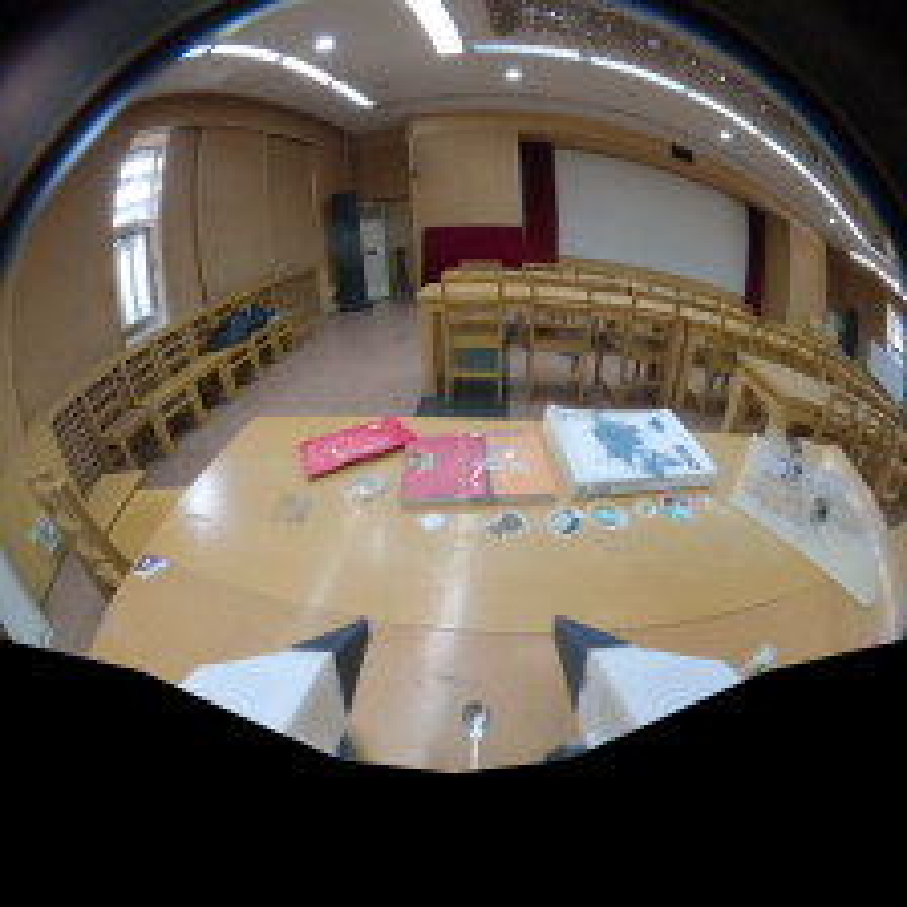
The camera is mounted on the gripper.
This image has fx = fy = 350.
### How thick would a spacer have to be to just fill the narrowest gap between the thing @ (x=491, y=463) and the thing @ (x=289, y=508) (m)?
0.147 m

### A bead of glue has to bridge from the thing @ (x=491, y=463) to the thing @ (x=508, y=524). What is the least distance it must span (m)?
0.023 m

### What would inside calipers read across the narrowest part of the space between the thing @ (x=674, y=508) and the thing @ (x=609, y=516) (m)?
0.072 m

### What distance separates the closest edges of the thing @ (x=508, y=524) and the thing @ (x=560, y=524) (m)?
0.028 m

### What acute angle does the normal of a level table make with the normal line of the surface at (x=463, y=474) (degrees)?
1°

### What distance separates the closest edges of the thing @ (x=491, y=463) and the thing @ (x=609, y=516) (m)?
0.060 m

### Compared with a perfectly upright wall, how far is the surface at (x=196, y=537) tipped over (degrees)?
90°

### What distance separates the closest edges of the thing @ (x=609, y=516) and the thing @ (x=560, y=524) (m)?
0.015 m

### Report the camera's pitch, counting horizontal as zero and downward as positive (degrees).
35°

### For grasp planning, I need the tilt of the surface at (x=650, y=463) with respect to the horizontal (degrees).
2°

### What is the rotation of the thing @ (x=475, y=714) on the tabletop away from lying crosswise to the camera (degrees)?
89°

